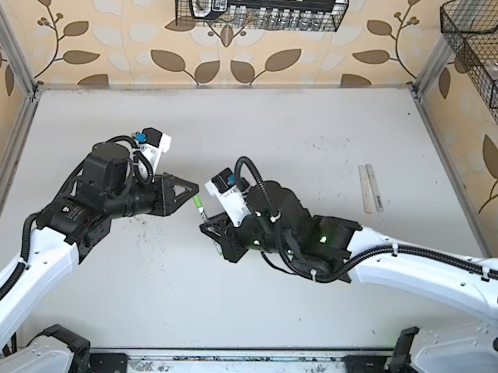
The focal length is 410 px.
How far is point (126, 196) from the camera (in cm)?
64.3
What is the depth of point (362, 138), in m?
1.11
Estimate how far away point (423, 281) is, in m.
0.49
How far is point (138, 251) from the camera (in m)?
0.92
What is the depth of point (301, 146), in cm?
109.9
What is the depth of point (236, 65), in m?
1.23
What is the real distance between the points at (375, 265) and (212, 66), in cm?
81.4
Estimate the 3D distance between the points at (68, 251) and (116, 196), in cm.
13.1
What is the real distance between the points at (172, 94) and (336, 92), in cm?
49.5
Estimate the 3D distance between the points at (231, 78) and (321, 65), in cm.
26.8
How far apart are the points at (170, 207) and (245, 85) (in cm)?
70.5
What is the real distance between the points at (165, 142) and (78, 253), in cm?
24.2
